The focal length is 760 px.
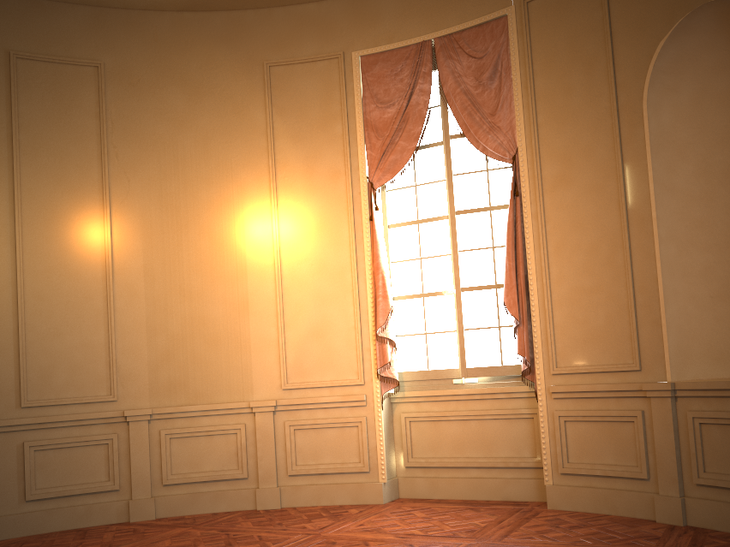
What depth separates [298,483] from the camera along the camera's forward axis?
6207 millimetres

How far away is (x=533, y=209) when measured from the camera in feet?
18.5

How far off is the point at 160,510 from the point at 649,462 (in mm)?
3764

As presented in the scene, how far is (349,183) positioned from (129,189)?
5.98ft

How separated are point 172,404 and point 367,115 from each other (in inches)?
114

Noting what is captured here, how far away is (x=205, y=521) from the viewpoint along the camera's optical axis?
5.78 m

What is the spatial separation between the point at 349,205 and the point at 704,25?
2.92m

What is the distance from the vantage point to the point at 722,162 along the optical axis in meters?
4.92

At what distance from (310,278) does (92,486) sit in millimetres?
2400

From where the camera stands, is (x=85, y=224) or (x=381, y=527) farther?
(x=85, y=224)

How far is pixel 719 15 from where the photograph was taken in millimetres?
4715

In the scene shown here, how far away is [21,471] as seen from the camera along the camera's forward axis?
5751 mm

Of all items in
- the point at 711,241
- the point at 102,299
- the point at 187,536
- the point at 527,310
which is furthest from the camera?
the point at 102,299

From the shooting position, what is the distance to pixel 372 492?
605 cm

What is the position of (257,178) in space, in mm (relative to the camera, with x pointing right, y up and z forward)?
(-916, 807, 6543)

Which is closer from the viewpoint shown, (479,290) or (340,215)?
(479,290)

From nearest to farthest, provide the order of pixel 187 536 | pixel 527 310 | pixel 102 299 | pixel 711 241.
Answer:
1. pixel 711 241
2. pixel 187 536
3. pixel 527 310
4. pixel 102 299

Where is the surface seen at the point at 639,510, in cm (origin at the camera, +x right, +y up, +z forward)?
(180, -155, 488)

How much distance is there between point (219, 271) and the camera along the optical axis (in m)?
6.43

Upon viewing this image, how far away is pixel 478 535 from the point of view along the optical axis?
470cm

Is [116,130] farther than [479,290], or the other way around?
[116,130]

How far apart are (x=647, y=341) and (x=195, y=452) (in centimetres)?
364

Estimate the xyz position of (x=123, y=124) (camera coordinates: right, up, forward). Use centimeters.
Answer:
(-201, 124, 646)
